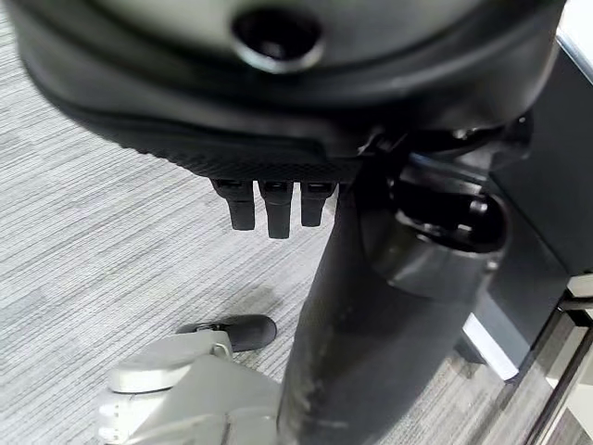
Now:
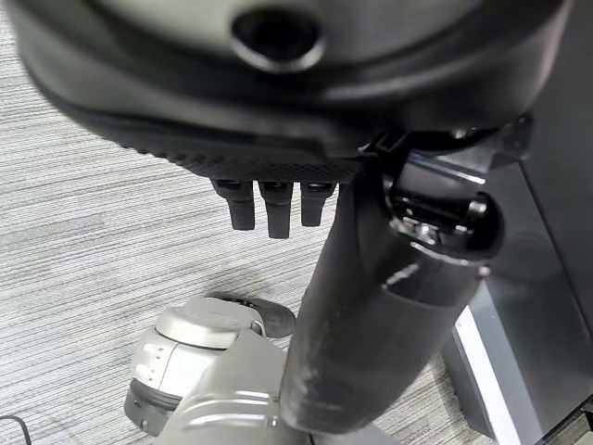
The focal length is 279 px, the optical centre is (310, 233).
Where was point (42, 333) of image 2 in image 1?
[21, 425]
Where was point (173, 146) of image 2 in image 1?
on the gripper
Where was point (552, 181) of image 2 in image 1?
hidden
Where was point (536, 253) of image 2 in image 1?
hidden
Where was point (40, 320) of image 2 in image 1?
[15, 413]
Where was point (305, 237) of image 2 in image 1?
[257, 242]
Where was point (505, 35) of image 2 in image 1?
on the gripper
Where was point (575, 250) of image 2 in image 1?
[503, 169]
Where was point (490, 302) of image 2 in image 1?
hidden
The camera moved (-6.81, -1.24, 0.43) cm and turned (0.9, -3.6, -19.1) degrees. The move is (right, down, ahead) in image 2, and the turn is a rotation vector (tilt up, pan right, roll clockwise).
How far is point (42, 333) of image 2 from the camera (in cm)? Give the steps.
Same point in image 1: (21, 425)
Lens distortion: too large to triangulate
Depth by eye ≈ 43.6 cm
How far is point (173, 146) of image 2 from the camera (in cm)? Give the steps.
Same point in image 1: it moves with the camera, so can't triangulate
Depth by eye ≈ 6.2 cm
